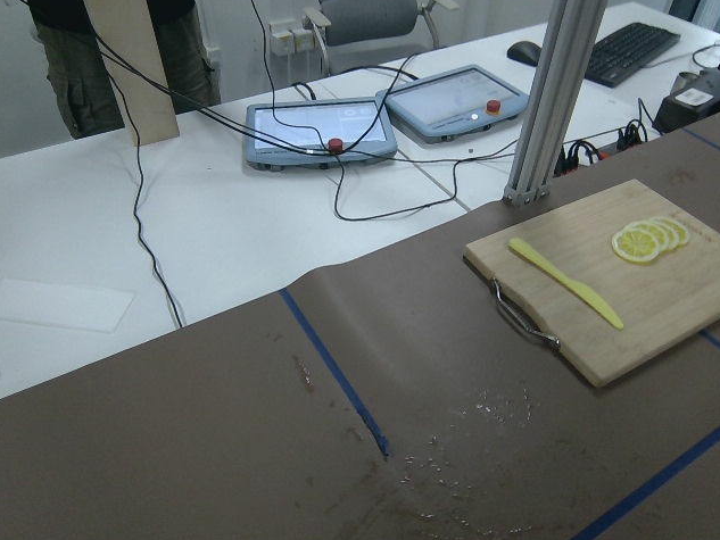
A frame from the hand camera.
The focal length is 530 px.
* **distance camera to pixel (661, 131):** 115 cm
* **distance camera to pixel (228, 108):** 120 cm
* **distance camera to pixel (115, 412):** 53 cm
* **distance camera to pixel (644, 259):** 67 cm
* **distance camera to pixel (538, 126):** 69 cm
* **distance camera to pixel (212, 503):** 47 cm
